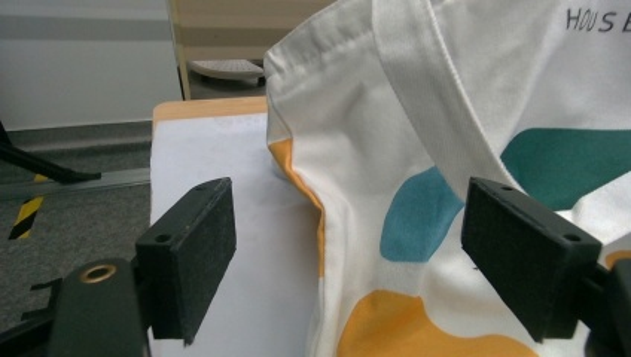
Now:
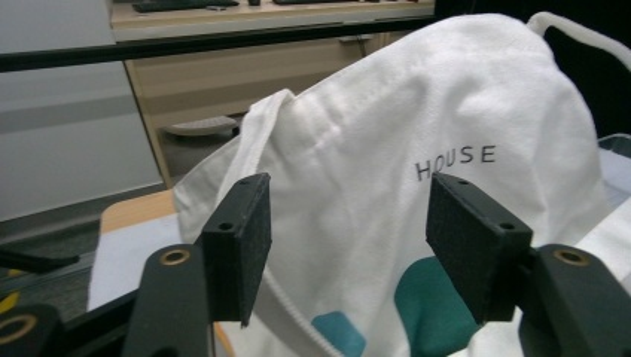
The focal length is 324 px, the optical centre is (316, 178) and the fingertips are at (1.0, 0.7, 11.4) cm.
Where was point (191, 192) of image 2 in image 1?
[288, 54]
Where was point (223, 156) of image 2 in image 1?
[338, 11]
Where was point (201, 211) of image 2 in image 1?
[297, 73]
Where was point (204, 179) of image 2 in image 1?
[310, 36]
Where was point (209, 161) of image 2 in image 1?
[319, 16]
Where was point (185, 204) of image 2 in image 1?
[279, 66]
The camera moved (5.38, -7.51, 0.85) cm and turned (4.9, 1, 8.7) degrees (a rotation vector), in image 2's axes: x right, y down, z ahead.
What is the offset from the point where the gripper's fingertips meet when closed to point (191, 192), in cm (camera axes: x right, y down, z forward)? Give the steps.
Same point in image 1: (288, 54)
Lens distortion: small
With the camera's turn undone = (288, 54) rotated by (-4.9, -1, -8.7) degrees = (267, 90)
Shift in y = 90 - 192 = -102 px
Pixels from centre = 90 - 178 = -88 px
Depth = (focal length * move down - pixels from centre * move ahead) / shift = (324 * (-7.51) - (-88) * 0.85) / (-102) = (-2433.24 - (-74.8)) / (-102) = -2358.44 / (-102) = 23.1 cm
Right of the camera = (x - centre x) * depth / focal length = (191 - 316) * 23.1 / 324 = -8.9 cm
Down from the camera = (y - centre y) * depth / focal length = (192 - 178) * 23.1 / 324 = 1.0 cm
From the fingertips = (right, down, depth) - fingertips = (-8.9, 1.0, 23.1) - (1.0, 0.7, 11.4) = (-9.9, 0.3, 11.7) cm
Would closing now pinch that exact spot? no
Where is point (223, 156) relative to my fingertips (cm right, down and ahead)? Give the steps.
Same point in image 1: (338, 11)
Lens distortion: small
With the camera's turn undone = (338, 11) rotated by (-4.9, -1, -8.7) degrees = (309, 44)
Shift in y = 44 - 156 = -112 px
Pixels from centre = 44 - 178 = -134 px
Depth = (focal length * move down - pixels from centre * move ahead) / shift = (324 * (-7.51) - (-134) * 0.85) / (-112) = (-2433.24 - (-113.9)) / (-112) = -2319.34 / (-112) = 20.7 cm
Right of the camera = (x - centre x) * depth / focal length = (223 - 316) * 20.7 / 324 = -5.9 cm
Down from the camera = (y - centre y) * depth / focal length = (156 - 178) * 20.7 / 324 = -1.4 cm
From the fingertips = (right, down, depth) - fingertips = (-5.9, -1.4, 20.7) - (1.0, 0.7, 11.4) = (-6.9, -2.1, 9.3) cm
Would closing now pinch that exact spot? no
